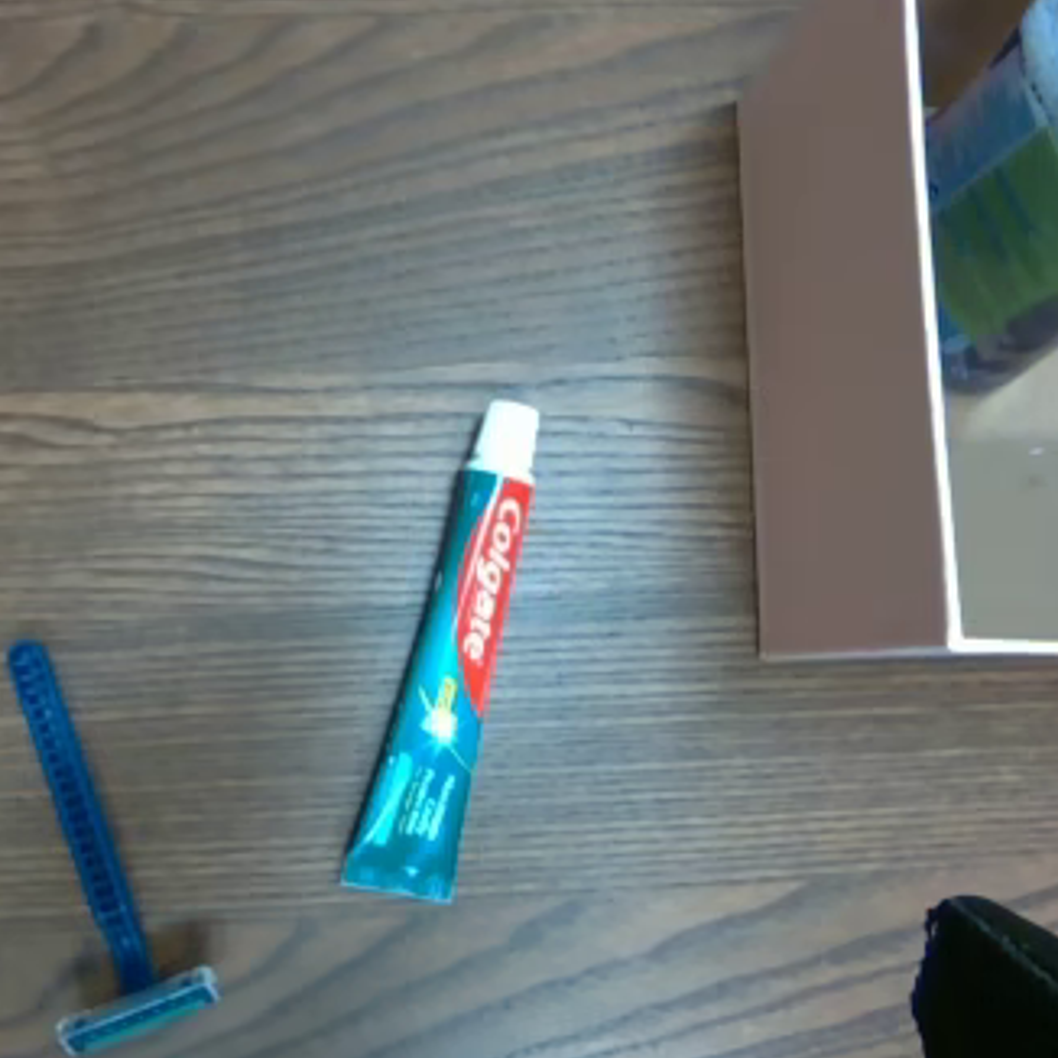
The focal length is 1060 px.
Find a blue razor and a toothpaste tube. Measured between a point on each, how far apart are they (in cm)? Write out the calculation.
Blue razor: pixel (157, 1004), depth: about 28.7 cm
Toothpaste tube: pixel (410, 835), depth: about 30.1 cm
Gap across the image: about 8.1 cm
Depth gap = 30.1 - 28.7 = 1.4 cm
Total distance = sqrt(gap across the image^2 + depth gap^2) = sqrt(8.1^2 + 1.4^2) = 8.2 cm
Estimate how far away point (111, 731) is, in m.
0.31
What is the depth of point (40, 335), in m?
0.32
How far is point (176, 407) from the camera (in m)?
0.32
